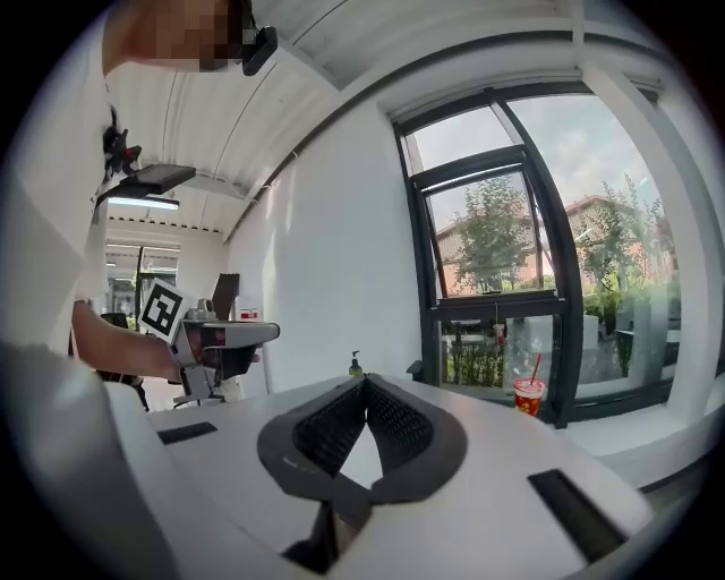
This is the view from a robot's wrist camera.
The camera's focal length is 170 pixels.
Looking at this photo, is the point at column 298, row 291 farther from the camera than the soap bottle at column 355, row 364? Answer yes or no.

Yes

Does the point at column 305, row 341 fall at a range of less than 800 millimeters from the camera? Answer yes or no.

No

Give me the depth of the point at column 335, row 223. Answer in a sentence.

Relative to the camera, the point at column 335, row 223 sits at a depth of 1024 millimeters.

At what distance from the camera does the point at column 434, row 370 appear? Answer in a sentence.

The camera's distance to the point at column 434, row 370 comes out to 972 millimeters.

Estimate the true distance between the point at column 298, row 291 and the soap bottle at column 355, row 364. Reply in plain English.

Straight-line distance, the point at column 298, row 291 to the soap bottle at column 355, row 364: 775 millimeters.

What's the range from the camera to the point at column 383, row 305? Answer in a sentence.

The distance between the lens and the point at column 383, row 305 is 806 millimeters.

